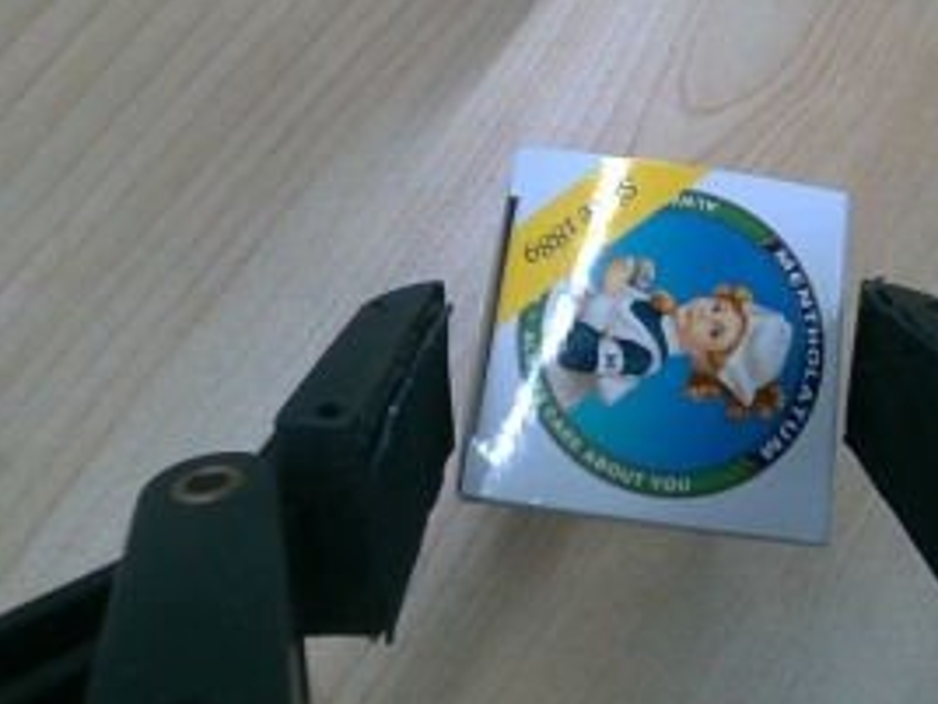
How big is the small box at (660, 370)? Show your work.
Physical size ≈ 4.4 cm
Edge pixels: (641, 521), (688, 167)
Size in pixels = √((688 - 641)² + (521 - 167)²) = 357 px
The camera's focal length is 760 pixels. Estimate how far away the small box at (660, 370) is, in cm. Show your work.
Distance from the camera = focal length × physical size / size in pixels = 760 × 4.4 / 357 = 9.4 cm
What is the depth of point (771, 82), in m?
0.168
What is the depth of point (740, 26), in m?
0.171
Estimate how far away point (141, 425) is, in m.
0.147
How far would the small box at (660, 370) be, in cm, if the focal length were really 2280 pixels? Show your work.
Distance from the camera = focal length × physical size / size in pixels = 2280 × 4.4 / 357 = 28.1 cm
